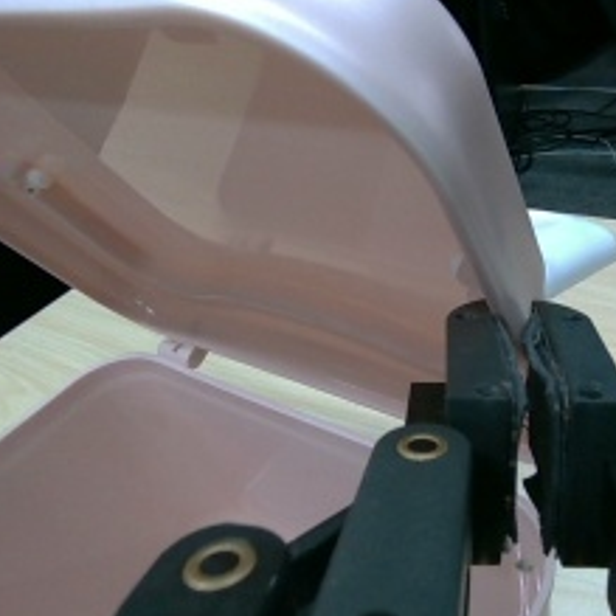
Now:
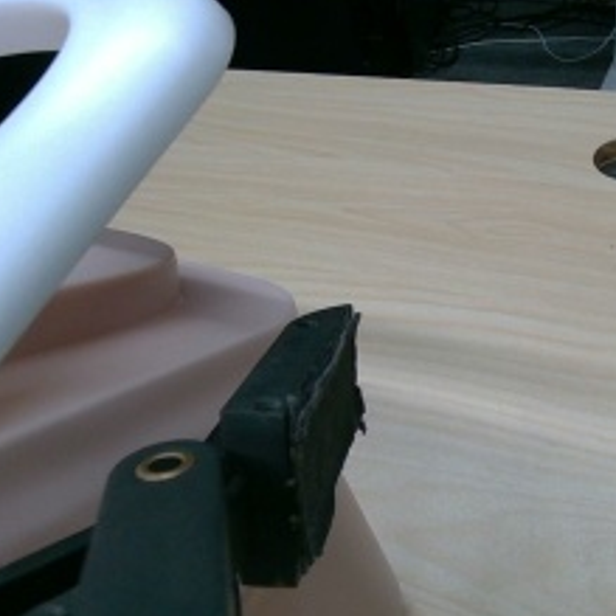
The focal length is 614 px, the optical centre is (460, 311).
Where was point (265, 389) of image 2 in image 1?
on the gripper
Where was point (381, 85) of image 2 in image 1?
hidden
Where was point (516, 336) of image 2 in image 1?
out of view
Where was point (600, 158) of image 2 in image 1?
out of view
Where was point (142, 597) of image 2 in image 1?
on the gripper
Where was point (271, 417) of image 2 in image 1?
on the gripper
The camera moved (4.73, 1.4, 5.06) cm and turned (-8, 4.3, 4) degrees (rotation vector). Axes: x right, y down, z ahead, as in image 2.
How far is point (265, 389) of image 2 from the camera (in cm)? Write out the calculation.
In image 1: it moves with the camera, so can't triangulate
Depth by eye ≈ 7.4 cm
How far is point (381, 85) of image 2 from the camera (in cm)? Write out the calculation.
In image 1: hidden, so can't triangulate
Depth by eye ≈ 50.6 cm
